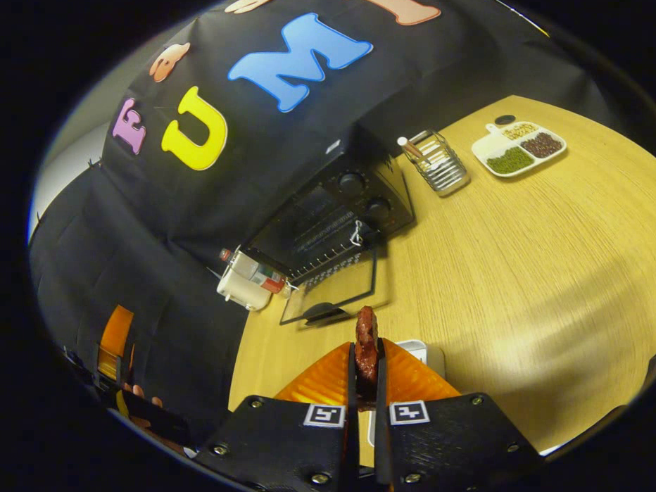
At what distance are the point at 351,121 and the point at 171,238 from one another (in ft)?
3.463

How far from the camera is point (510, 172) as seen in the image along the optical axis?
0.241 m

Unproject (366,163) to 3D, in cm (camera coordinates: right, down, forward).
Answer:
(5.4, -14.1, 31.6)

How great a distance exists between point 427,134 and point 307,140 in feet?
1.245

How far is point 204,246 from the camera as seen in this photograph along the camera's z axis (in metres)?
0.997

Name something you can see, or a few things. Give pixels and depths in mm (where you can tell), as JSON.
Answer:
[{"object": "open door", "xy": [331, 286], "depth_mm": 433}, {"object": "white dish", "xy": [422, 353]}]

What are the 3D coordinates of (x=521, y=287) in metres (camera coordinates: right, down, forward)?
(0.201, 0.050, 0.169)

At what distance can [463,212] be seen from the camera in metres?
0.297

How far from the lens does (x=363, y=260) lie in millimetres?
400

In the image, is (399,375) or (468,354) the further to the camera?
(468,354)

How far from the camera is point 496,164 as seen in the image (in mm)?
272

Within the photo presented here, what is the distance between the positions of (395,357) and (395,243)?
1.003 feet

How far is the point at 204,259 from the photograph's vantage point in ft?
3.389

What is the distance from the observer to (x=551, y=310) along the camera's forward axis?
0.126m

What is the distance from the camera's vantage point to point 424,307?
10.32 inches

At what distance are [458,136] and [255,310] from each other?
0.837m

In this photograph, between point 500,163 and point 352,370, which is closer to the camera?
point 352,370
